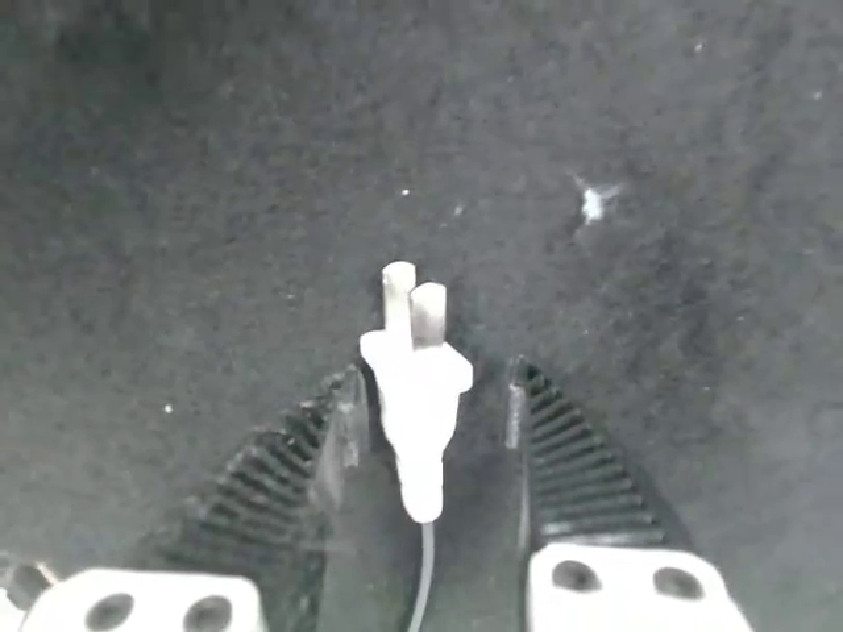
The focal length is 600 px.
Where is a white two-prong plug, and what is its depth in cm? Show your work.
Pixel: (419, 396)
Edge pixels: (379, 402), (473, 375)
Size in the image = sqrt((473 - 379)^2 + (402 - 375)^2) = 98 px
Physical size: about 2.0 cm
Distance from the camera = focal length * physical size / size in the image = 600 * 2.0 / 98 = 12.2 cm
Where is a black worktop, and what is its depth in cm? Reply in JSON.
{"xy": [199, 158], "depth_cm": 10.3}
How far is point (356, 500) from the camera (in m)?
0.133
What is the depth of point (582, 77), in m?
0.106
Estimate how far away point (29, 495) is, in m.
0.123
